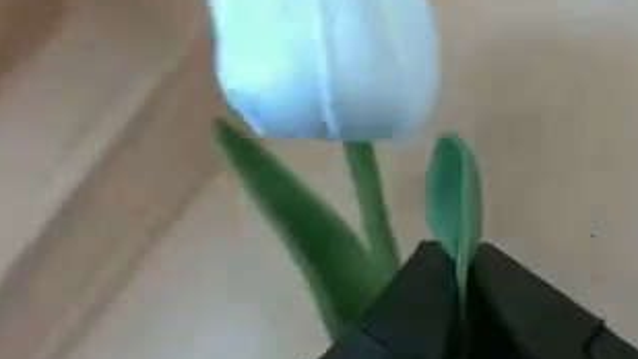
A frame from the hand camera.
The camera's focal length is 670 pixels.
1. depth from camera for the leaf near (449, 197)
147mm
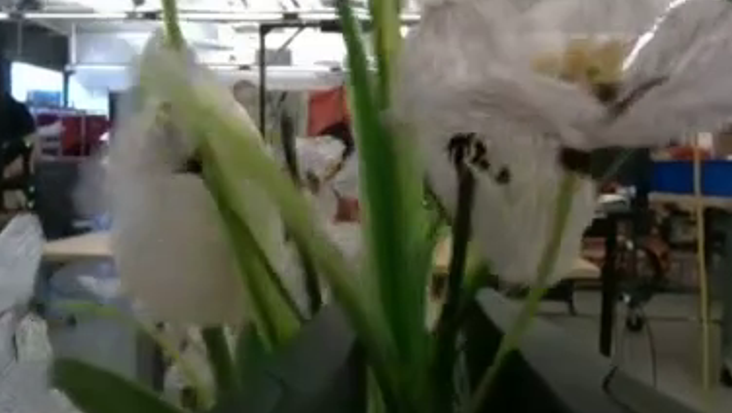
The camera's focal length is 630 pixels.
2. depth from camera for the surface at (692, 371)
3299mm
